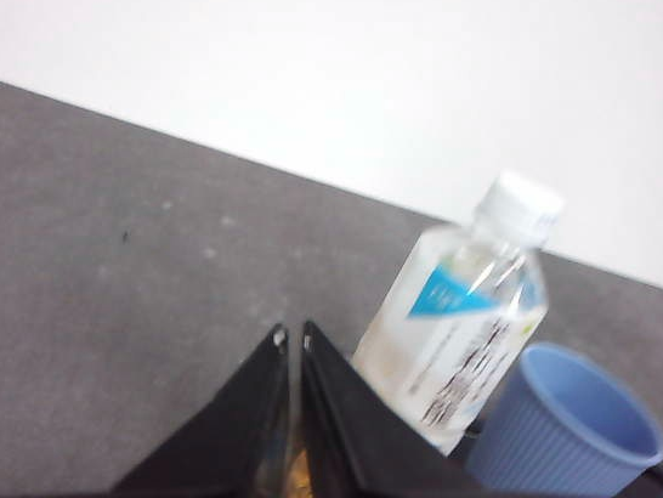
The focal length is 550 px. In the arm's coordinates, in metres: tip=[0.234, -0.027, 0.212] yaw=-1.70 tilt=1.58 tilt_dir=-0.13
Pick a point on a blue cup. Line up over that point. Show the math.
Blue cup: at (566, 431)
Going straight down, the gripper lands: below the picture
Gap right in the picture: about 0.178 m
Gap up in the picture: about 0.122 m
Picture right, in the arm's axes = (cos(yaw), sin(yaw)) = (cos(-1.70), sin(-1.70)) = (-0.129, -0.992)
Picture up, in the arm's axes = (-sin(yaw), cos(yaw)) = (0.992, -0.129)
Move = gap right * picture right + gap up * picture up = 0.178 * (-0.129, -0.992) + 0.122 * (0.992, -0.129) = (0.098, -0.192) m
New position = tip + move = (0.234, -0.027) + (0.098, -0.192) = (0.332, -0.219) m
Length of the move = sqrt(0.098^2 + (-0.192)^2) = 0.216 m
Lined up to begin with (within 0.02 m)? 0.216 >= 0.02, so no
